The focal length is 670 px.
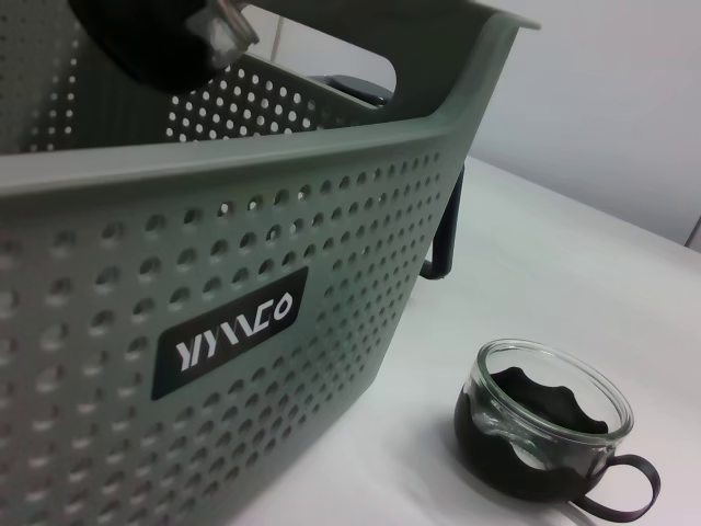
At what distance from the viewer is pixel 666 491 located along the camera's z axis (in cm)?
35.0

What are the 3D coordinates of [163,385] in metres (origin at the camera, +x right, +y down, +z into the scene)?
(-0.045, 0.029, 0.166)

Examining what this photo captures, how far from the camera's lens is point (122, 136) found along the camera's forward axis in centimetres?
41.6

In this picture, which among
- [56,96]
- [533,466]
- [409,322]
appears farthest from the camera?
[409,322]

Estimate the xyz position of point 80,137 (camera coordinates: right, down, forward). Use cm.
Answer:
(-15.8, -7.8, 40.5)

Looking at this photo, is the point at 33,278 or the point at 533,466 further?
the point at 533,466

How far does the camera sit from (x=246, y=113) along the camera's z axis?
0.389 m

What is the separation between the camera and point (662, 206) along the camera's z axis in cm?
83.0

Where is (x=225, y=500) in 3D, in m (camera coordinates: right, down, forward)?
(-0.040, 0.079, 0.228)

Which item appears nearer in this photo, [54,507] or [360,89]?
[54,507]

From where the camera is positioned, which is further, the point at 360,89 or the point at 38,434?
the point at 360,89

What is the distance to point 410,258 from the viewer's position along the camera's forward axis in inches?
11.29

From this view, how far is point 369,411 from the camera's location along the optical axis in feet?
1.108

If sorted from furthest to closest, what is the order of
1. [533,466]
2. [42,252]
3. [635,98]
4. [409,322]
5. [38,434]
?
[635,98]
[409,322]
[533,466]
[38,434]
[42,252]

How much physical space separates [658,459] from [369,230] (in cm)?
25.2

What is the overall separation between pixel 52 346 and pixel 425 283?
38.1 centimetres

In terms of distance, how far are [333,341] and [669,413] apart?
28.1 centimetres

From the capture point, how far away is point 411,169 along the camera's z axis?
0.775 feet

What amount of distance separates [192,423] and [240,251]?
0.053 metres

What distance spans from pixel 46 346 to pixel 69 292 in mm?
12

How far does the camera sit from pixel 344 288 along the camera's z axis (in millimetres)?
233

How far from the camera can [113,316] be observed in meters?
0.141

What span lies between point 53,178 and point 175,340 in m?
0.065
